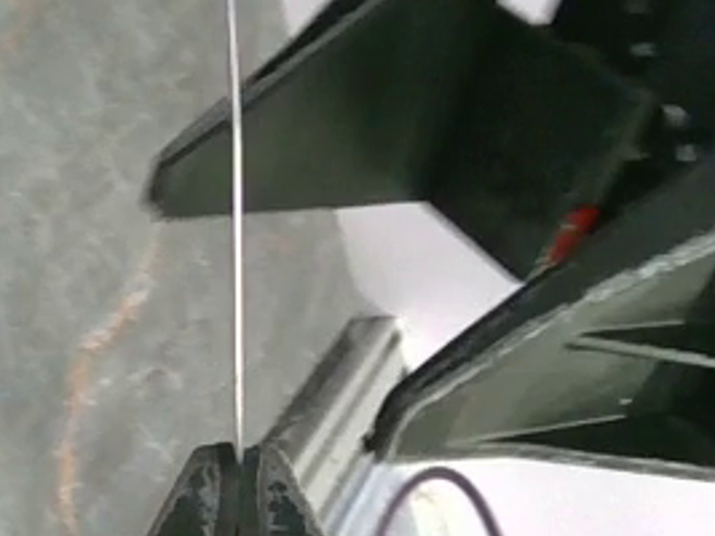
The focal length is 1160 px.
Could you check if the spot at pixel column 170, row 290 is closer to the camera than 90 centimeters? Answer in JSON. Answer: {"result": true}
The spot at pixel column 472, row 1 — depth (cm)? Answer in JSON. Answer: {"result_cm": 25.2}
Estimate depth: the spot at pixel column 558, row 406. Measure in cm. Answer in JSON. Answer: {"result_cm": 20.4}
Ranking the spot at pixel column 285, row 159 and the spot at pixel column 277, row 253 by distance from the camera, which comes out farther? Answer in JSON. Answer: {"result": "spot at pixel column 277, row 253"}
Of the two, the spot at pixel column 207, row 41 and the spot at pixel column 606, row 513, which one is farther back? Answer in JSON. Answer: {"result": "spot at pixel column 606, row 513"}
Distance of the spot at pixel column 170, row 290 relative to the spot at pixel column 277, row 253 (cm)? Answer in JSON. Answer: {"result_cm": 12.5}
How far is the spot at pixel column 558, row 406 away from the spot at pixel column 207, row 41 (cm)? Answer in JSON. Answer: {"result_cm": 45.4}
